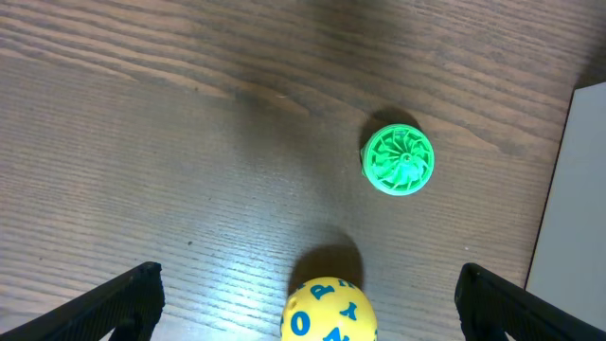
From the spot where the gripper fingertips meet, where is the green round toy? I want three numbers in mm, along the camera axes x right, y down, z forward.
(66, -48, 126)
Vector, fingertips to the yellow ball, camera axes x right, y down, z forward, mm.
(15, 54, 93)
